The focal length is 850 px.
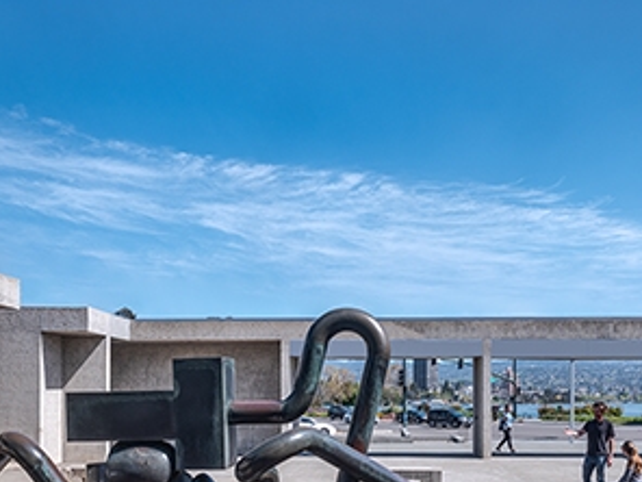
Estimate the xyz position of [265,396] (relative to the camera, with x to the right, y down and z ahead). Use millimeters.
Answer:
(-1406, 4125, 23083)

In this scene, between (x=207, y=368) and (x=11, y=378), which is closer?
(x=207, y=368)

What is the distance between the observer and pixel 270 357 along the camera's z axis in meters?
23.4

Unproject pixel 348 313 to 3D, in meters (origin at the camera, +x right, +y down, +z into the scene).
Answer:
(0.16, 0.41, 4.80)

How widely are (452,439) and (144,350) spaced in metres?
12.3

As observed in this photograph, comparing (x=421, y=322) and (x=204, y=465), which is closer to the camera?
(x=204, y=465)

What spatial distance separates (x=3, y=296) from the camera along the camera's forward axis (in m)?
18.0

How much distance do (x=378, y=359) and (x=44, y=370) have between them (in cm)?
1647

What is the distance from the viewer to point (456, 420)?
144 ft

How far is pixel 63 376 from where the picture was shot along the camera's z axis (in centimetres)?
2165

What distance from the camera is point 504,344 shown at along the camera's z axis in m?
21.8

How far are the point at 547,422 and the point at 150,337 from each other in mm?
35347

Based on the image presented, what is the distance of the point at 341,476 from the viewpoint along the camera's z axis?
4.76 metres

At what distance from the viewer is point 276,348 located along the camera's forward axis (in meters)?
23.2

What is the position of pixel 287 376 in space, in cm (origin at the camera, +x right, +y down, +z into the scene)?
(-83, 356, 2272)

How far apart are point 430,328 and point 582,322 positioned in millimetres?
3982

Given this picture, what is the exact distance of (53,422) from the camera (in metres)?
20.5

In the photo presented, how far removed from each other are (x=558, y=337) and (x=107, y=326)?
1111 centimetres

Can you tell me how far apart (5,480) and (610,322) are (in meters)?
14.1

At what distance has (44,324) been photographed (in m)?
19.8
